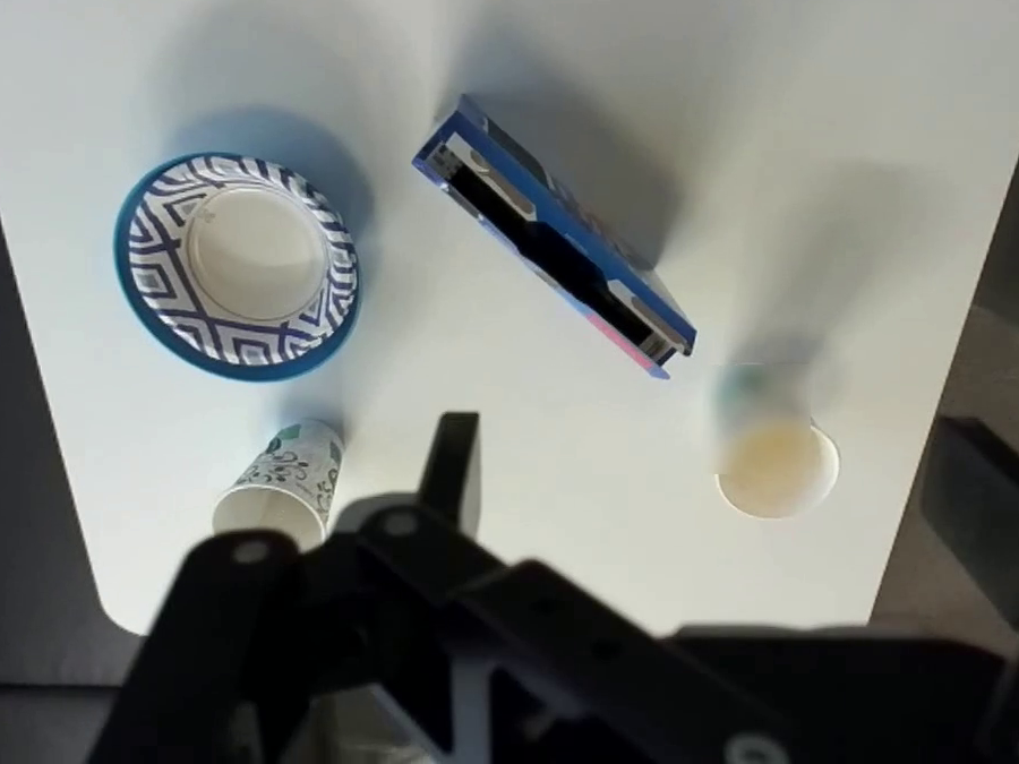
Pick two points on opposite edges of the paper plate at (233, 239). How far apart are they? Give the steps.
Actual size ≈ 16.6 cm
Opposite edges: (117, 266), (357, 266)
Size in pixels = 357 - 117 = 240 px
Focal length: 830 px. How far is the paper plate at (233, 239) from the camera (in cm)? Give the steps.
Distance from the camera = focal length · actual size / size in pixels = 830 · 16.6 / 240 = 57.4 cm
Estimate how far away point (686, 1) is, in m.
0.556
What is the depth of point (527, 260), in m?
0.484
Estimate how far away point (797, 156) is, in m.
0.602
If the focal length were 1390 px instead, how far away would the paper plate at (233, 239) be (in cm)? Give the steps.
Distance from the camera = focal length · actual size / size in pixels = 1390 · 16.6 / 240 = 96.1 cm
